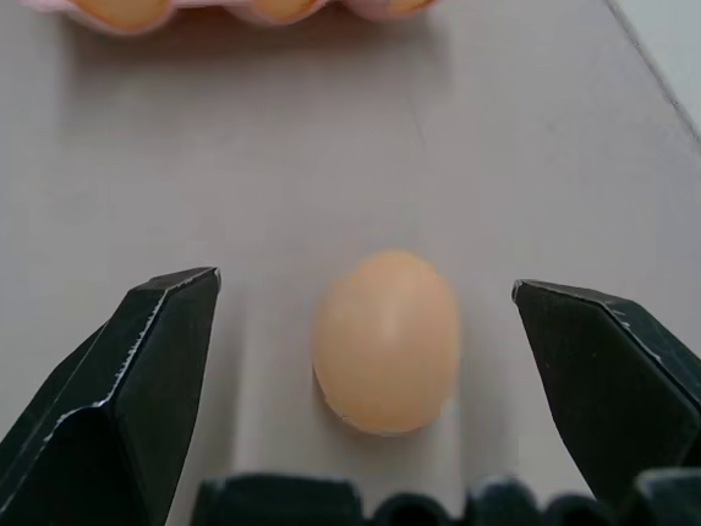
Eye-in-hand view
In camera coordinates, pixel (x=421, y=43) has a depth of 177 mm.
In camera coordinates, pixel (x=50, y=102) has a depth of 140 mm.
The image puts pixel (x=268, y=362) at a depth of 122 mm.
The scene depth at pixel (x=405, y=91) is 170 mm.
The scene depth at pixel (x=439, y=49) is 178 mm.
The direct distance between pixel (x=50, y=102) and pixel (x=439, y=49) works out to 131 mm.
